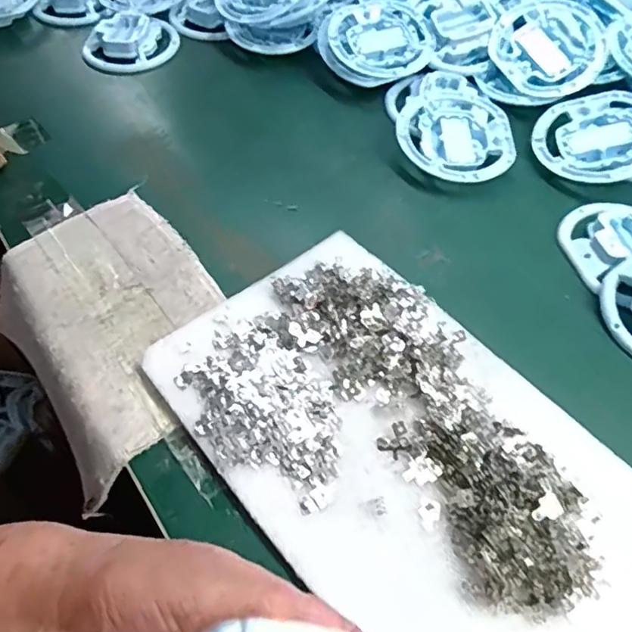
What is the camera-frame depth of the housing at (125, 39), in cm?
61.8
